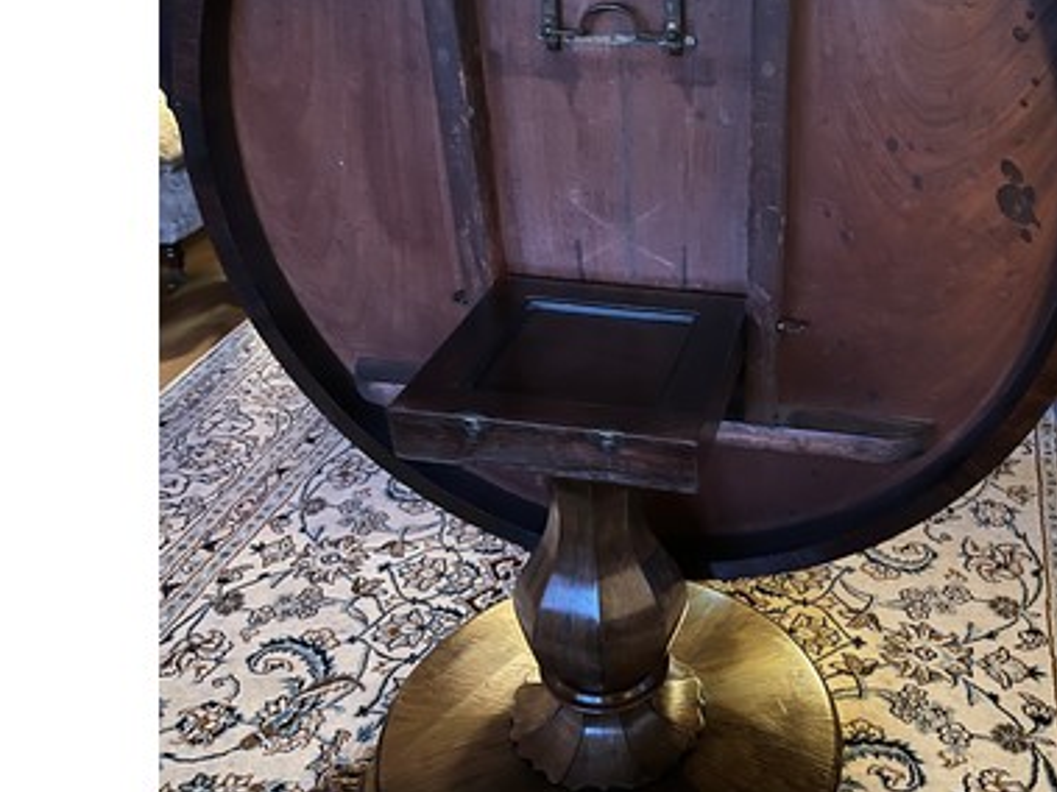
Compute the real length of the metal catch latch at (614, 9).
6.6 inches.
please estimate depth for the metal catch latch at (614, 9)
69.8 inches.
